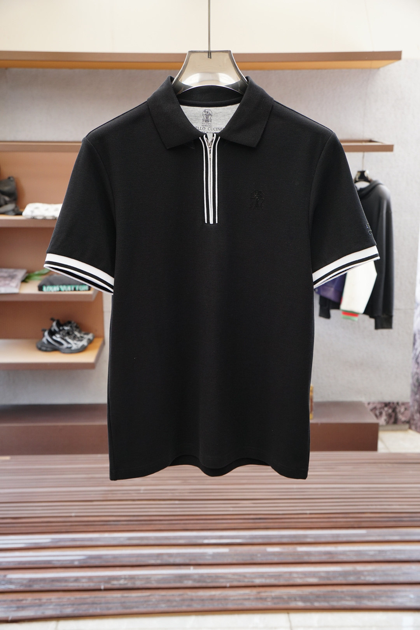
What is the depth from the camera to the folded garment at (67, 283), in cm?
326.8
